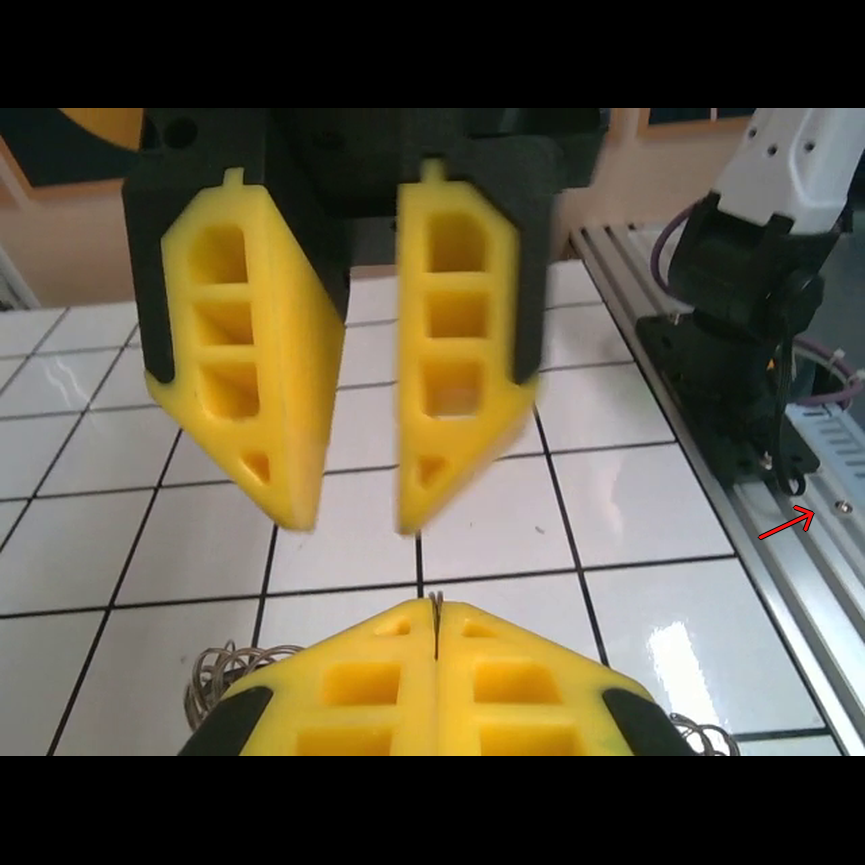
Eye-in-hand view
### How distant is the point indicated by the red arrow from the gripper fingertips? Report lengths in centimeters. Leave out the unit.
36

